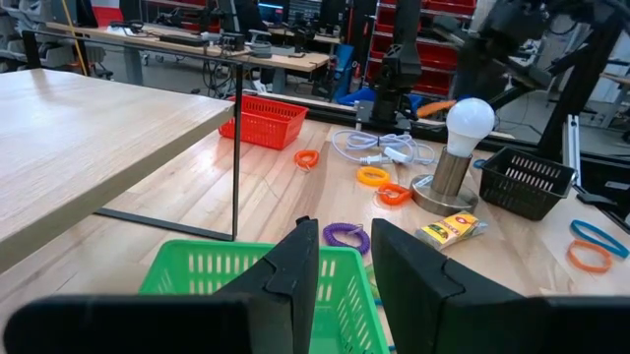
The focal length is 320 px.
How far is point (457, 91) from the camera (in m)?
0.484
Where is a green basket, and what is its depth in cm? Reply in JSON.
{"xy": [195, 265], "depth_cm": 25.2}
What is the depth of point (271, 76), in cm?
262.4
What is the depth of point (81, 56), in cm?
220.4
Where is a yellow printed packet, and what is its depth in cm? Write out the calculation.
Pixel: (460, 226)
Edge pixels: (446, 217), (456, 242)
Size in pixels = sqrt((456 - 446)**2 + (242 - 217)**2) = 27 px
Physical size ~ 3.3 cm
Distance from the camera = focal length * physical size / size in pixels = 320 * 3.3 / 27 = 39.1 cm
